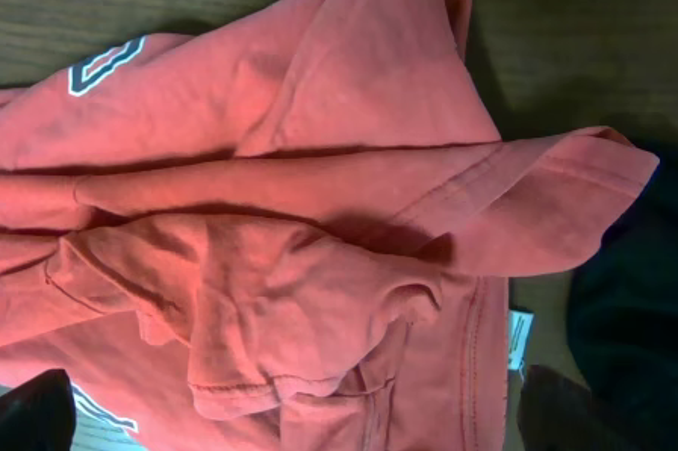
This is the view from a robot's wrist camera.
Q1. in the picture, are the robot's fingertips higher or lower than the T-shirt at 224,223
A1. lower

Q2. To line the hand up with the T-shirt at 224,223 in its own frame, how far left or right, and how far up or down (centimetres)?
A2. left: 3.2 cm, down: 2.2 cm

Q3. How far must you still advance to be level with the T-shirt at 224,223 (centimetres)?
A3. 13.8 cm

